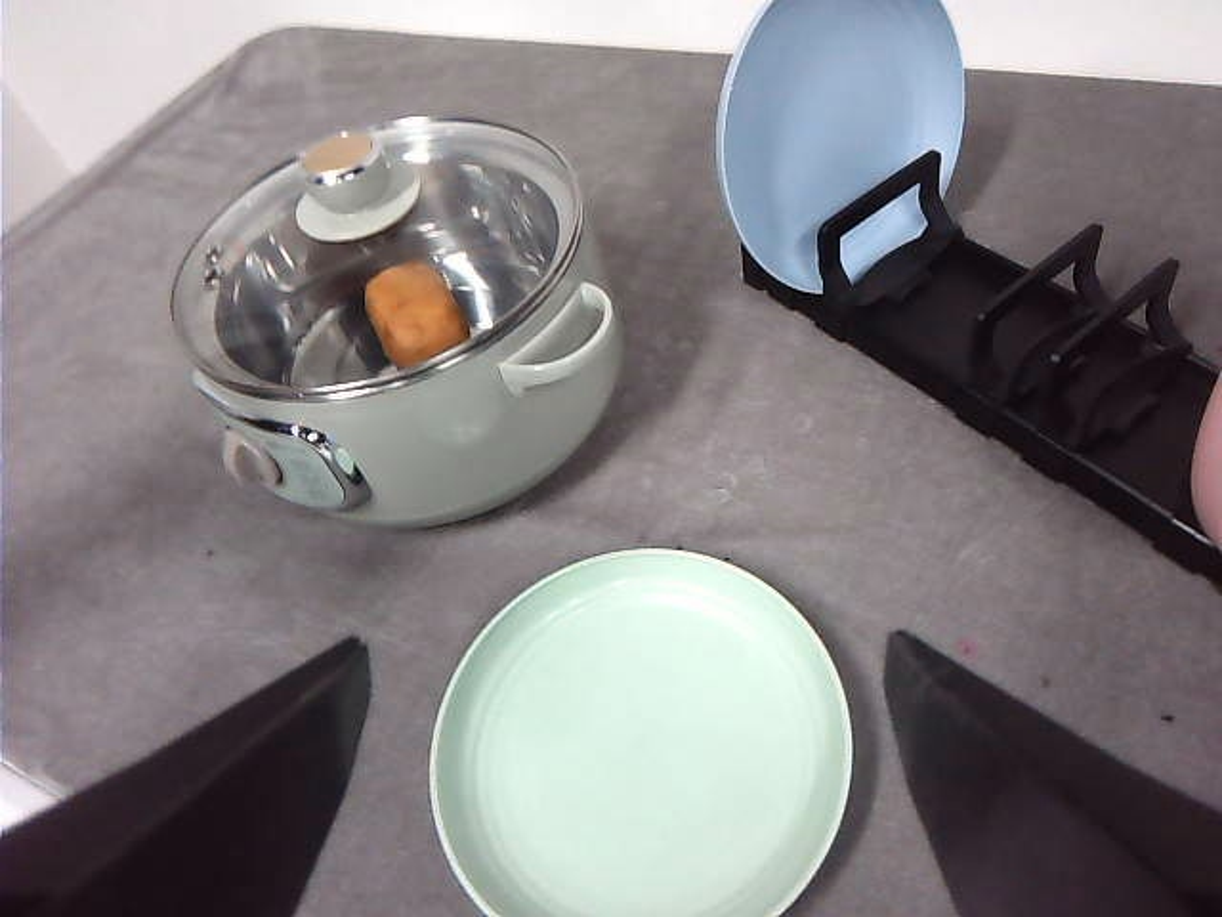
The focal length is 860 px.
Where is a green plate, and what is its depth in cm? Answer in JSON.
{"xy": [642, 740], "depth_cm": 42.7}
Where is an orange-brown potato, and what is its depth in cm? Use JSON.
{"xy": [417, 319], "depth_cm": 51.6}
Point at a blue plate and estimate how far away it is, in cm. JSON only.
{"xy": [842, 90], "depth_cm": 55.7}
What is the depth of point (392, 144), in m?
0.549
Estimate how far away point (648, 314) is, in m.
0.626
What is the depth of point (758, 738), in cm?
41.8
